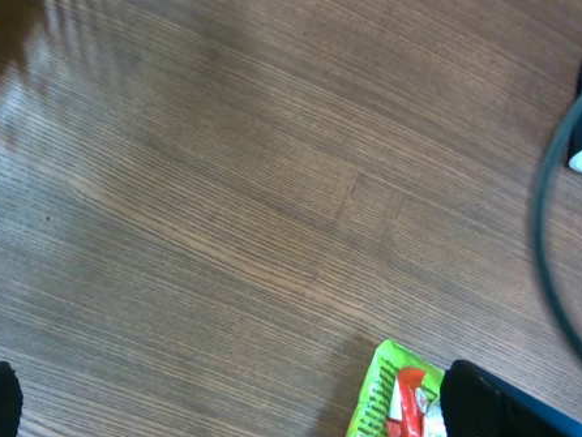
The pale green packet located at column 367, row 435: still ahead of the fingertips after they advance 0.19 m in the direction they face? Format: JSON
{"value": false}

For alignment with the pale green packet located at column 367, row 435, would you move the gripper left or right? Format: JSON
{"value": "right"}

